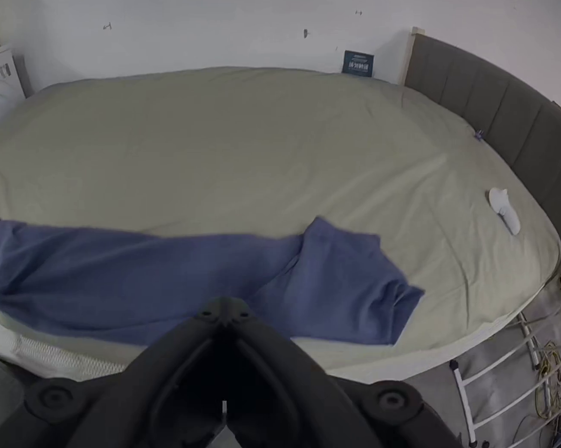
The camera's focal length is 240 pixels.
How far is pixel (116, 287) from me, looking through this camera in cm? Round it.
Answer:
about 23 cm
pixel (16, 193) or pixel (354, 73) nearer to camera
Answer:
pixel (16, 193)
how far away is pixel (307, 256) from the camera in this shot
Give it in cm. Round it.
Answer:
about 26 cm
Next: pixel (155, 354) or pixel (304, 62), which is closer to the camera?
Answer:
pixel (155, 354)
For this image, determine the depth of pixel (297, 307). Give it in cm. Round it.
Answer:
about 23 cm
